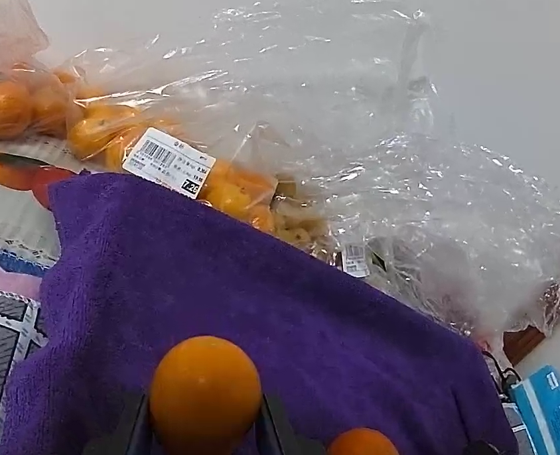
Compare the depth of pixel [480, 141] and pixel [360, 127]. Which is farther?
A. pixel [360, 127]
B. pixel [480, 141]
B

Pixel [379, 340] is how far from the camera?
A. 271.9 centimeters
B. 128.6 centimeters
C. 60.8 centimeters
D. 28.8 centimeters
D

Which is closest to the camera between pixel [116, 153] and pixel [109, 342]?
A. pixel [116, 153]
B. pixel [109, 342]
B

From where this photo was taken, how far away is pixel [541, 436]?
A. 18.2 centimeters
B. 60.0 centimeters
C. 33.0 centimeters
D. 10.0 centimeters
C

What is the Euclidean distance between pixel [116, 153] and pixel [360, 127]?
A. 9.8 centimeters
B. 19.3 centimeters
B

